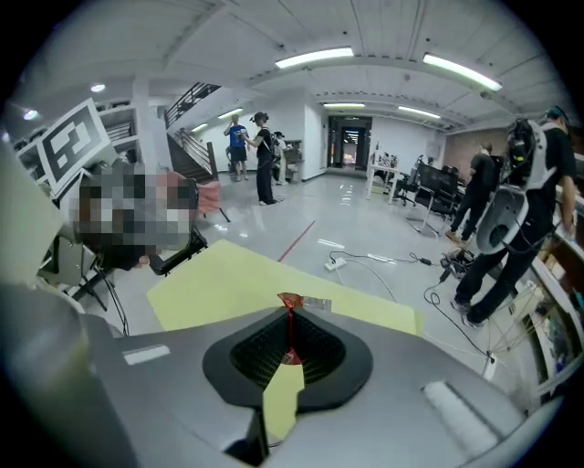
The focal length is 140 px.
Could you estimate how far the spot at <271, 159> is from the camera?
The spot at <271, 159> sits about 86.3 inches away.
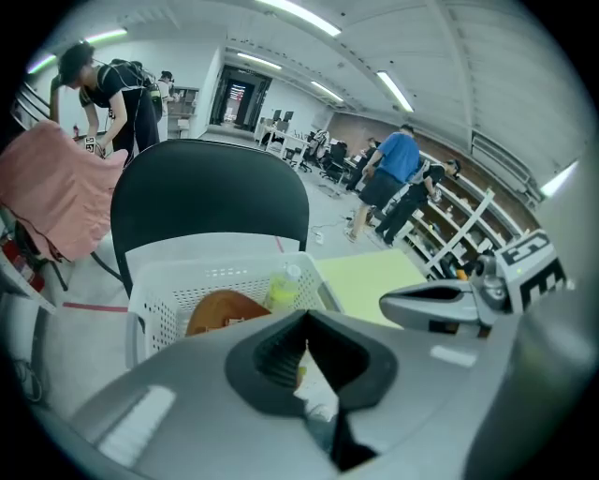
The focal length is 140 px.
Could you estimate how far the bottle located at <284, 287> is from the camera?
The bottle located at <284, 287> sits about 10.9 inches away.
